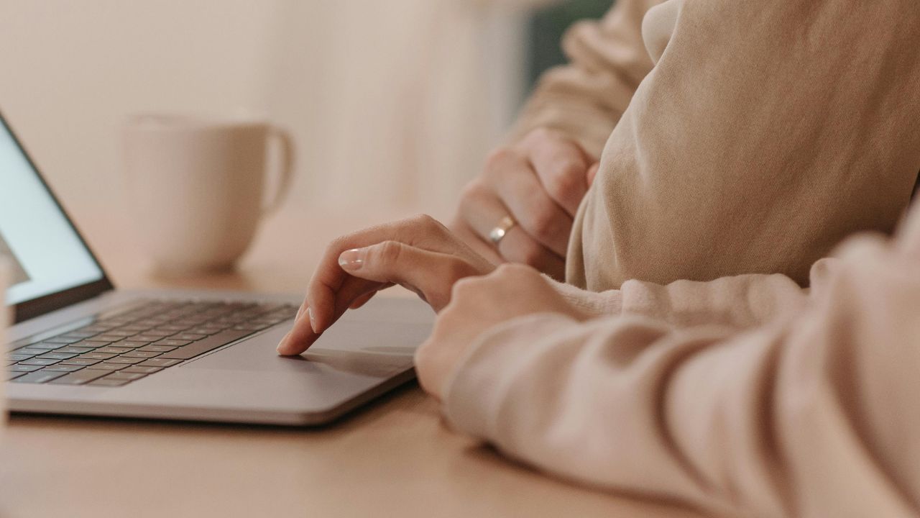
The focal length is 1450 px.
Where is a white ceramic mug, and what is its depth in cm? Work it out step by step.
Location: (200, 186)
Edges: (145, 247), (259, 121)
Span in pixels = sqrt((259 - 145)**2 + (247 - 121)**2) = 170 px
Actual span ~ 12.2 cm
Distance from the camera = focal length * actual span / span in pixels = 1450 * 12.2 / 170 = 104.1 cm
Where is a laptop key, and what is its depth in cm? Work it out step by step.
Location: (205, 344)
Edges: (157, 359), (251, 333)
Span in pixels = sqrt((251 - 157)**2 + (359 - 333)**2) = 98 px
Actual span ~ 5.0 cm
Distance from the camera = focal length * actual span / span in pixels = 1450 * 5.0 / 98 = 74.0 cm
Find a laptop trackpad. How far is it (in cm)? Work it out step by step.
Location: (328, 350)
Edges: (183, 367), (426, 337)
Span in pixels = sqrt((426 - 183)**2 + (367 - 337)**2) = 245 px
Actual span ~ 12.3 cm
Distance from the camera = focal length * actual span / span in pixels = 1450 * 12.3 / 245 = 72.8 cm
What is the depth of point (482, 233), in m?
0.960
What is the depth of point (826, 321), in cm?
52.9
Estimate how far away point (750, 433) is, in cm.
53.2
